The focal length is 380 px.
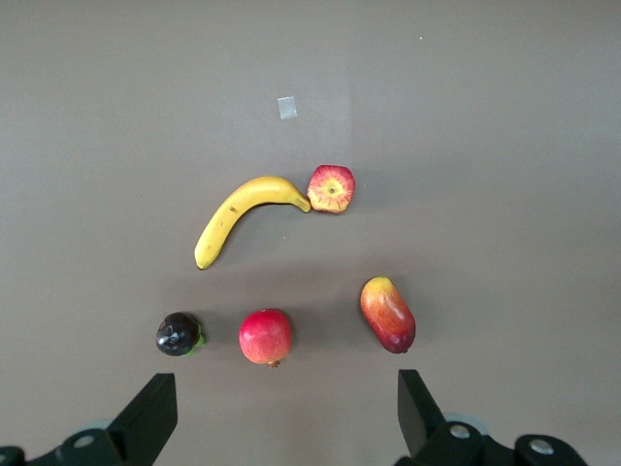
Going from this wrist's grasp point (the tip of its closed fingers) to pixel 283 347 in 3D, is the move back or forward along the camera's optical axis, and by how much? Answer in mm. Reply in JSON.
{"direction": "forward", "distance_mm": 380}

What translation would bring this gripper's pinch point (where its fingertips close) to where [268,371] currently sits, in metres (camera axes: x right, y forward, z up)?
(-0.063, 0.444, -0.155)

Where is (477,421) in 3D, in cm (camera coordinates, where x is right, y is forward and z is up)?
(27.8, 63.1, -31.2)

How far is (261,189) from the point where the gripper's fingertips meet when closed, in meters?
0.384

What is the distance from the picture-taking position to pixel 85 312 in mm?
585

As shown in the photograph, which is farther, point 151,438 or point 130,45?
point 130,45

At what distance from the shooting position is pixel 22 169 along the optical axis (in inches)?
21.61

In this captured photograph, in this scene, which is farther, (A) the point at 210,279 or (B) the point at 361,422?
(B) the point at 361,422

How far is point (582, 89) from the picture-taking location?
55.1 cm

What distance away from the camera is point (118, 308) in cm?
58.6

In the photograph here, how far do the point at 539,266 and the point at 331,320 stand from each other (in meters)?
0.339

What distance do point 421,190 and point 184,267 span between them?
0.380 metres

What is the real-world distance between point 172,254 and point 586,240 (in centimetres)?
64.5

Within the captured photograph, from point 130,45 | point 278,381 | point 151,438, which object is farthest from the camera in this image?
point 278,381

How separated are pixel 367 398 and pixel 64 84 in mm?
663

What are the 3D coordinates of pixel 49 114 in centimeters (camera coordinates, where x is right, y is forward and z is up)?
(-38.0, 53.8, 17.8)

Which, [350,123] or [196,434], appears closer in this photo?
[350,123]

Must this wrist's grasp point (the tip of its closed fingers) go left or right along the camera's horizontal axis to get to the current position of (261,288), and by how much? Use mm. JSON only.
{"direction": "left", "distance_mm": 71}

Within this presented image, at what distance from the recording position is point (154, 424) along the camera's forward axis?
0.434 feet

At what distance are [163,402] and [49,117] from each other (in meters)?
0.564

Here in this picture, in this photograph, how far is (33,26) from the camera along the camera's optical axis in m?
0.520

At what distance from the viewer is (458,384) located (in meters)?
0.619

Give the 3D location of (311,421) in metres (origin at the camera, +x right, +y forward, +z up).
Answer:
(-0.003, 0.624, -0.308)

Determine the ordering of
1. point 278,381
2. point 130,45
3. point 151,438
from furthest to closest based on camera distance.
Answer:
point 278,381, point 130,45, point 151,438

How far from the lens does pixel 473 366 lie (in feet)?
2.015

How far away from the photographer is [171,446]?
24.67 inches

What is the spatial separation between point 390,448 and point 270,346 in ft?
0.983
